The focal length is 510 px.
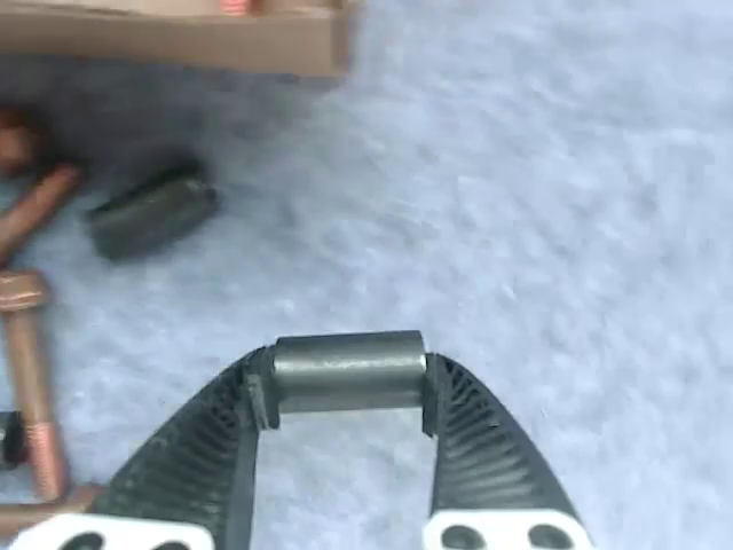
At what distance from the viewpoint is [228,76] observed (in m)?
0.151

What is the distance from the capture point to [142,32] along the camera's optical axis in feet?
0.349

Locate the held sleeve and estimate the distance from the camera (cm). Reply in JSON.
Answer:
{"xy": [348, 368], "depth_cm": 11.6}

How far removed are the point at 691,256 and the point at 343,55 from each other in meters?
0.121

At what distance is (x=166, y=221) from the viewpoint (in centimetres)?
14.7

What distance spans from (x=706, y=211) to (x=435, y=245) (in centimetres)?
8.3

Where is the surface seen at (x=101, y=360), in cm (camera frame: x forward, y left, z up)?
(16.5, 8.7, -2.7)

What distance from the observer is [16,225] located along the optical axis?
0.148 meters

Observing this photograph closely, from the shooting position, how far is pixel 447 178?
156 mm

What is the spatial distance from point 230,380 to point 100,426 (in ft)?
0.278

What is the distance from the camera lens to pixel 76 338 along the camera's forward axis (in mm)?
164

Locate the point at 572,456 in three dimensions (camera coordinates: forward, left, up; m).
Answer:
(0.171, -0.065, -0.060)

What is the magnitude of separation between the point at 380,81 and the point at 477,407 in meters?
0.098

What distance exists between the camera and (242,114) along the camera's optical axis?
0.503ft

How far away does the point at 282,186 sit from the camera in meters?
0.157
